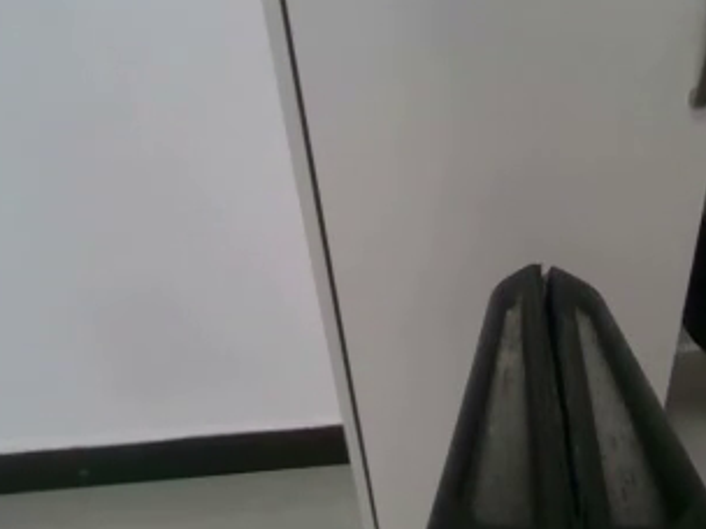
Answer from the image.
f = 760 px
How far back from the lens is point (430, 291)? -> 19.9 inches or so.
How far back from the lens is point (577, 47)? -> 16.2 inches or so.
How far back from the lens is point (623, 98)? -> 16.8 inches or so.
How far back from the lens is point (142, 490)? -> 40.8 inches or so.
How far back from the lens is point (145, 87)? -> 29.2 inches or so.
